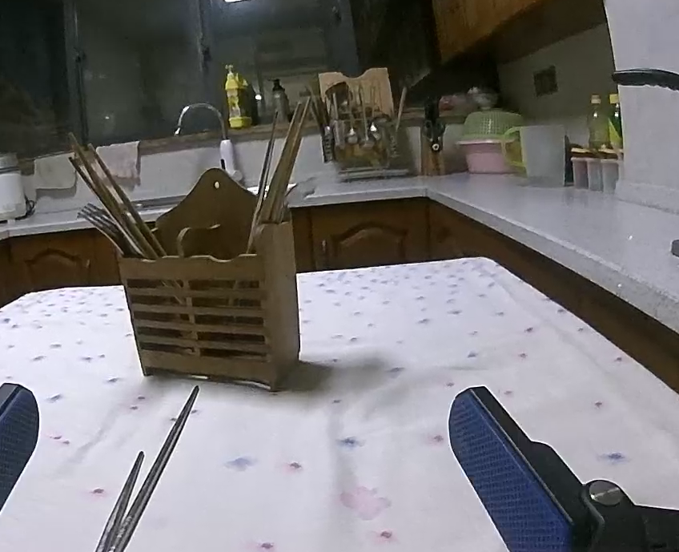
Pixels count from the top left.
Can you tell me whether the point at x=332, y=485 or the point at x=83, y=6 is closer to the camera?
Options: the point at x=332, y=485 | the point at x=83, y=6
the point at x=332, y=485

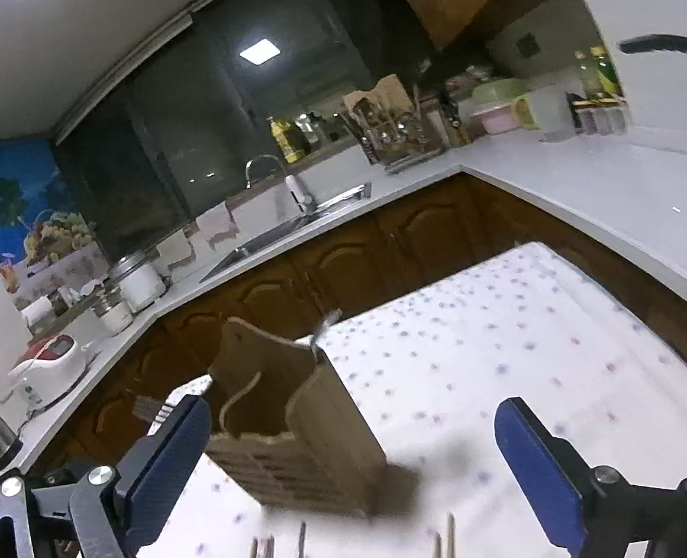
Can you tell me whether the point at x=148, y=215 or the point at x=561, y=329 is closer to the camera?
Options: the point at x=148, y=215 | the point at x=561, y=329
the point at x=561, y=329

